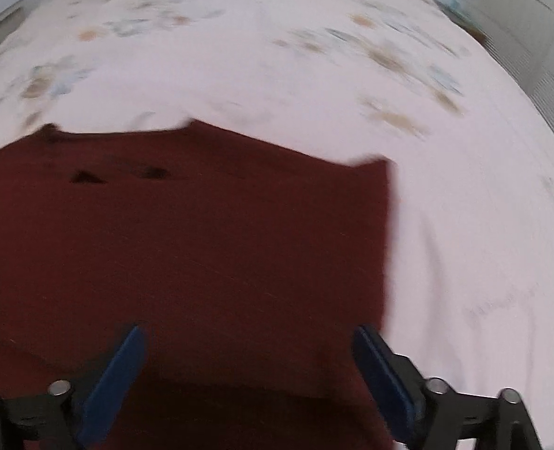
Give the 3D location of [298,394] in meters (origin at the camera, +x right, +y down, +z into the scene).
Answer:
(0.014, 0.096, 0.145)

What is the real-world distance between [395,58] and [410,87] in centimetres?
8.5

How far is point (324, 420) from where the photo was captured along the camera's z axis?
13.9cm

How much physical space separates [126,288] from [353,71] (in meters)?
0.346

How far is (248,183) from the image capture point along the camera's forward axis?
21.2cm

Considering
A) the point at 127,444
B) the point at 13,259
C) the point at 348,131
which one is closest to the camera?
the point at 127,444

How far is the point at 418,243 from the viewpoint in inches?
8.23

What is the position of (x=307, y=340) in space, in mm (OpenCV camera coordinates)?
(19, 66, 159)

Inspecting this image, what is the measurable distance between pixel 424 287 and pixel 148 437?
21.4 centimetres

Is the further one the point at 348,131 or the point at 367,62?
the point at 367,62

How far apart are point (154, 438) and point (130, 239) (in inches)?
5.34

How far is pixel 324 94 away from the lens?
0.951ft

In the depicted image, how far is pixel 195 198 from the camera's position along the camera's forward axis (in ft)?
0.666

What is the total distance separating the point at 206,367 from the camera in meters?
0.149

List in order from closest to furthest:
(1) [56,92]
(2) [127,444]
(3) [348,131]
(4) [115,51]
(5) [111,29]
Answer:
(2) [127,444]
(3) [348,131]
(1) [56,92]
(4) [115,51]
(5) [111,29]

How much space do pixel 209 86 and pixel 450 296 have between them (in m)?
0.309

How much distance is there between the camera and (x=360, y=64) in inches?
13.20

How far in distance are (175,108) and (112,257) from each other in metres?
0.169

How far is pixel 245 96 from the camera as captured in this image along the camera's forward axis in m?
0.282

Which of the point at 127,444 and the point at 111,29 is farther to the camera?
the point at 111,29

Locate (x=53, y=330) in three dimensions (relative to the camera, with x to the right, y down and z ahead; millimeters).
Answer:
(-155, 72, 147)

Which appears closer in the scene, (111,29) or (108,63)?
(108,63)

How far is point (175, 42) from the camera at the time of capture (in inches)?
13.83
